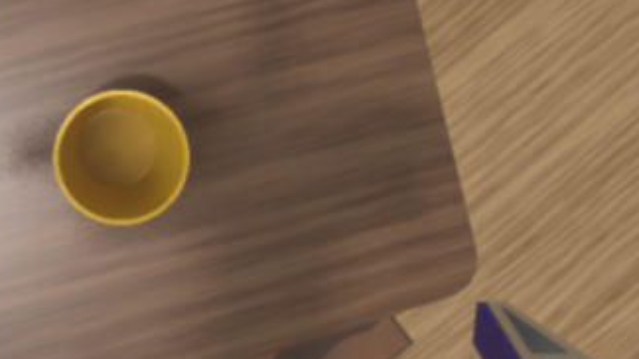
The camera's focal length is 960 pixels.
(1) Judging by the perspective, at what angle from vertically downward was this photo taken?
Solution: About 16°
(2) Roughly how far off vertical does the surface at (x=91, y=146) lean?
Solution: About 90°
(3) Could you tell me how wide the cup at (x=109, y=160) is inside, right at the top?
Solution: About 4.4 cm
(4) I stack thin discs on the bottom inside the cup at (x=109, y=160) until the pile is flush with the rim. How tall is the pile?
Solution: About 4.7 cm
